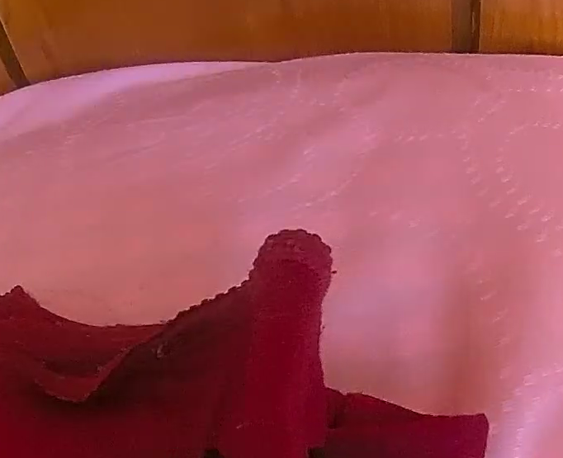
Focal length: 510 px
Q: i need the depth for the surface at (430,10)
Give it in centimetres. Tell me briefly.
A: The surface at (430,10) is at a depth of 37.9cm.
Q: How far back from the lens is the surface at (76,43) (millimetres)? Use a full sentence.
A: In this image, the depth of the surface at (76,43) is roughly 391mm.
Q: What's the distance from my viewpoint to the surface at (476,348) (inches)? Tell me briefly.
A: The camera is separated from the surface at (476,348) by 6.3in.
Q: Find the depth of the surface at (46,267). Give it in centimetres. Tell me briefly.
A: The surface at (46,267) sits 22.8cm from the camera.
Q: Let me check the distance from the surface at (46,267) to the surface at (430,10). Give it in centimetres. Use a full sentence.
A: In the real scene, the surface at (46,267) and the surface at (430,10) are separated by 34.2cm, point to point.
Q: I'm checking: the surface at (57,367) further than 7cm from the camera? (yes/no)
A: yes
